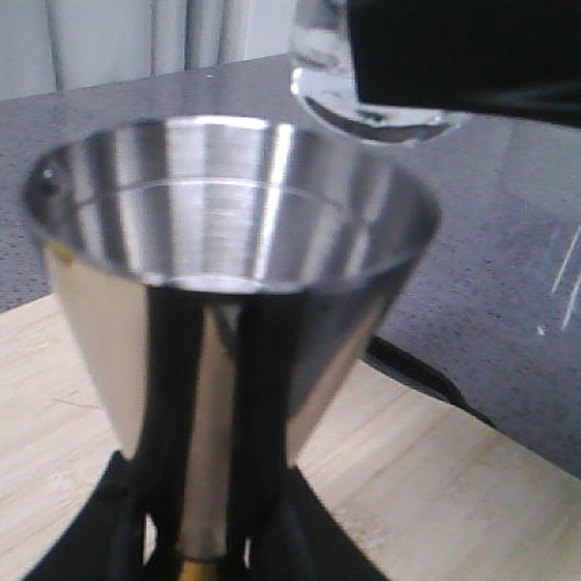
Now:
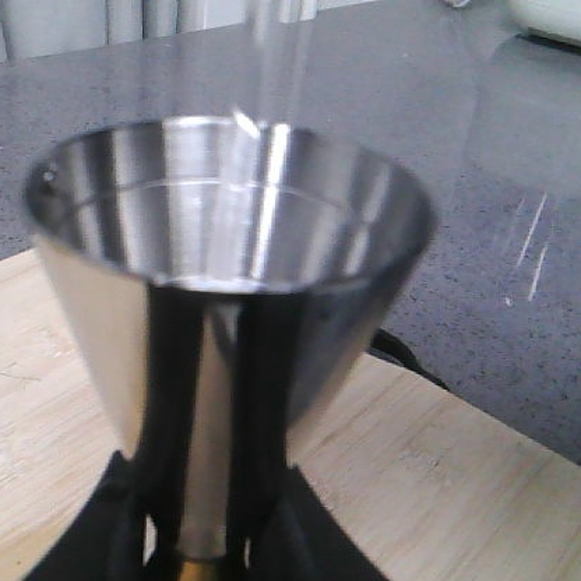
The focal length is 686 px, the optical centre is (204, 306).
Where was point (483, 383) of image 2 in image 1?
[527, 420]
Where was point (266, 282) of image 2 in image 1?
moved
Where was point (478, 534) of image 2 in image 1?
[526, 571]
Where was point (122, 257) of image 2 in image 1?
moved
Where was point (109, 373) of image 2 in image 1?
moved
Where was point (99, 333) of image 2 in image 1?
moved
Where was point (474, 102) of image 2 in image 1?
[512, 135]
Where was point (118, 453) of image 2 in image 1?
on the gripper
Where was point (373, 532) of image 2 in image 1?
[423, 567]
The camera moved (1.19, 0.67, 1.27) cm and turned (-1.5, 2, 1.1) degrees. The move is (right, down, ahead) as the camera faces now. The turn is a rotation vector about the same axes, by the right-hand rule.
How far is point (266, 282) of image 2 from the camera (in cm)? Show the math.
Same point in image 1: it moved, so can't triangulate
Depth by eye ≈ 10.5 cm
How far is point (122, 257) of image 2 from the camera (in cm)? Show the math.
Same point in image 1: it moved, so can't triangulate
Depth by eye ≈ 9.9 cm
